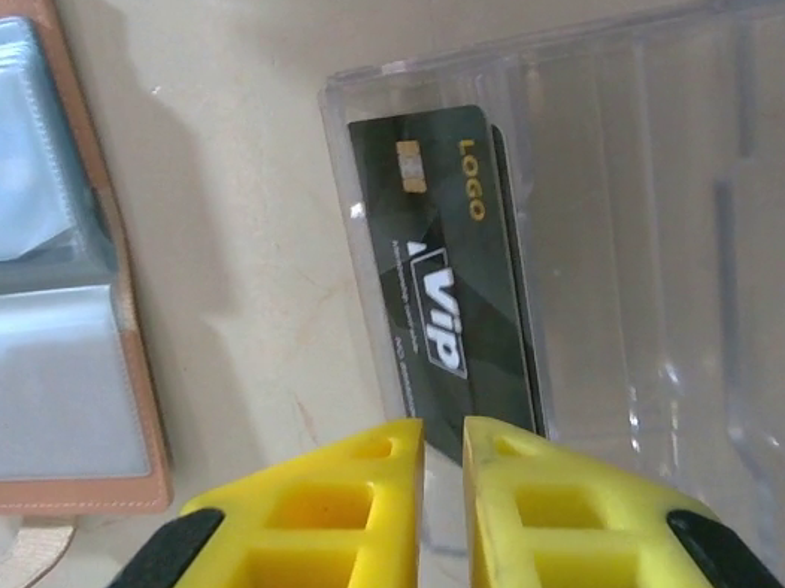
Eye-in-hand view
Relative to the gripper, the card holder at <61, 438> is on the left.
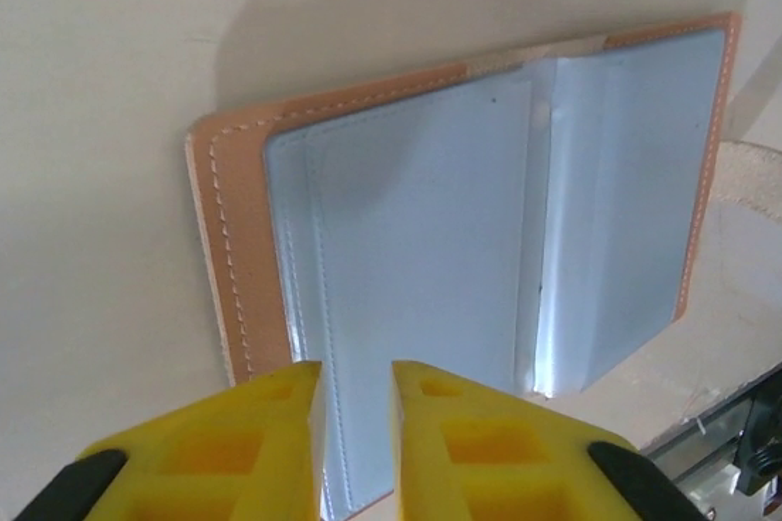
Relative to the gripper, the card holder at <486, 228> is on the right.
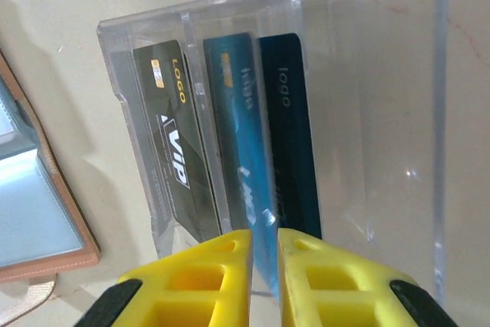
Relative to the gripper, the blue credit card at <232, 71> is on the left.
